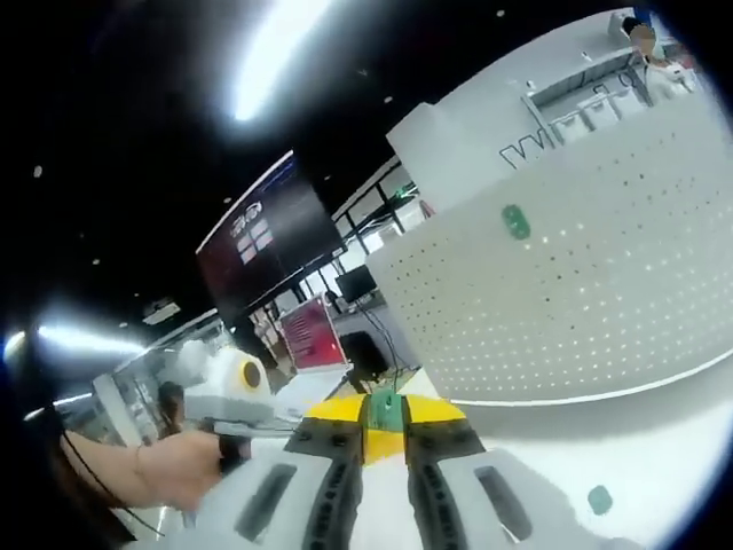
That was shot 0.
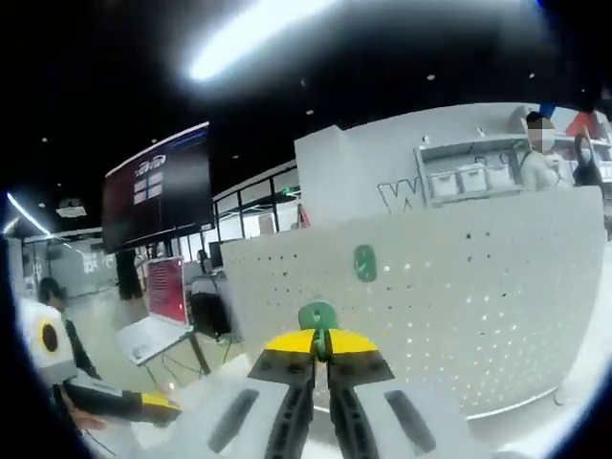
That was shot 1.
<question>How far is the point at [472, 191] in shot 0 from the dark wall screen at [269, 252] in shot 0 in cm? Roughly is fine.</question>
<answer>247</answer>
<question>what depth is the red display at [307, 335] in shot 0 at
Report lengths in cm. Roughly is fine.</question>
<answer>81</answer>
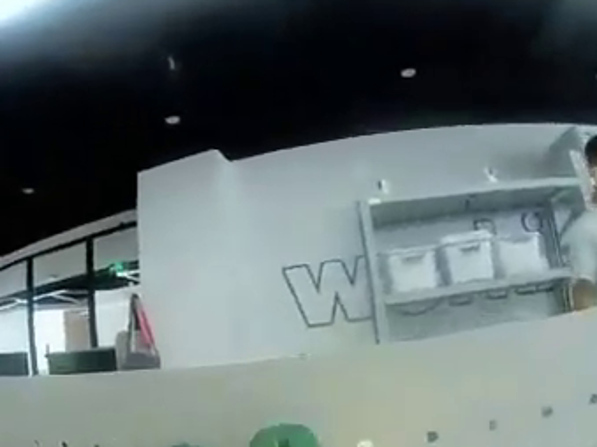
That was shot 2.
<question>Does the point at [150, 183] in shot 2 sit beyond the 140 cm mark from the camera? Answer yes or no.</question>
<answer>yes</answer>
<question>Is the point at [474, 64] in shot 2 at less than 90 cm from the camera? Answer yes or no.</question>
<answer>no</answer>
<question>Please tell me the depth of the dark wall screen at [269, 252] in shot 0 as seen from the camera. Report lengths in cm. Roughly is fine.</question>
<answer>68</answer>
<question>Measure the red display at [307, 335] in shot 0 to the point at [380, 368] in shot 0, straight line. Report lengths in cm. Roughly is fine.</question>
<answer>193</answer>
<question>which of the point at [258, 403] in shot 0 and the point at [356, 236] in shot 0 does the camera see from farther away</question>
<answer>point at [356, 236] in shot 0</answer>
